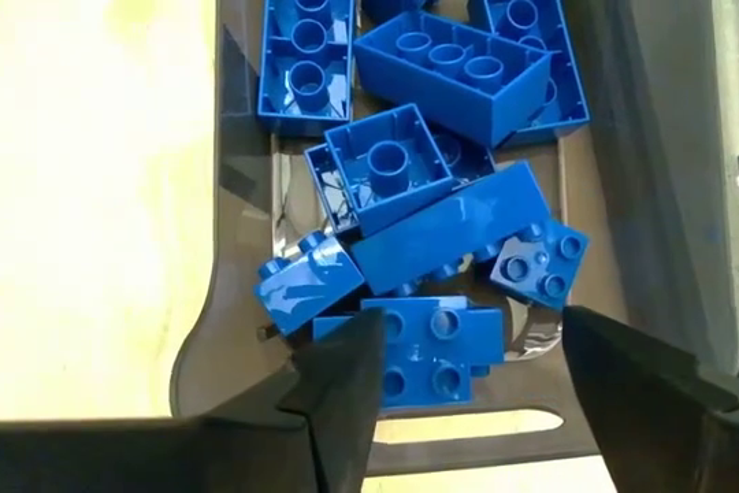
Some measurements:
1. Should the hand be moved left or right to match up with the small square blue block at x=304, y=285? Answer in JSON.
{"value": "left"}
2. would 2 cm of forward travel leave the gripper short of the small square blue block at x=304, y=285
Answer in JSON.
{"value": true}
